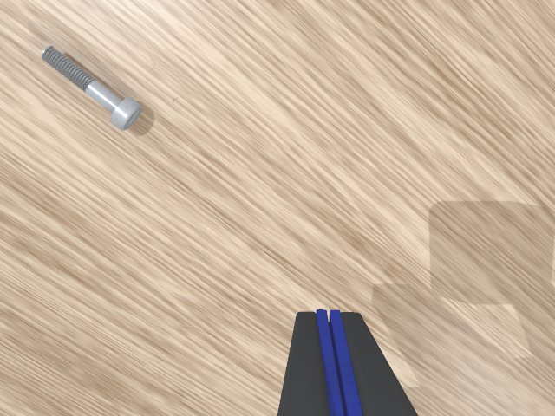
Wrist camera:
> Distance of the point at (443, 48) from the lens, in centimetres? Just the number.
13.5
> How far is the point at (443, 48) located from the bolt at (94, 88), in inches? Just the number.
4.8
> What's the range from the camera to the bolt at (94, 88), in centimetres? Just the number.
13.3
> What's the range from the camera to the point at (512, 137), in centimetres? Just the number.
14.4
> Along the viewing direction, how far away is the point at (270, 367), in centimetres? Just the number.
17.7
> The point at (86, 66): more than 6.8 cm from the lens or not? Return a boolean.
true
